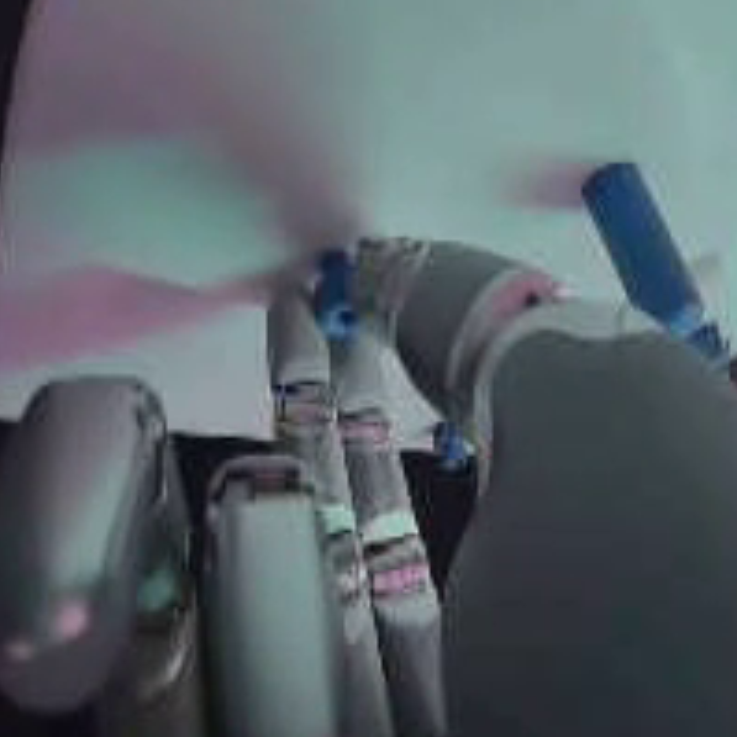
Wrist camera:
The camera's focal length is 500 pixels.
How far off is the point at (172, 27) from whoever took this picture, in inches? 3.1in
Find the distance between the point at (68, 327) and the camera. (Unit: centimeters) 13.4cm
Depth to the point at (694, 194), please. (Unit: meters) 0.140m
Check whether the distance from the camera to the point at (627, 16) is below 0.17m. yep
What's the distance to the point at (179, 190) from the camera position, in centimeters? 10.7cm
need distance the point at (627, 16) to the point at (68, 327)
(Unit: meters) 0.154m
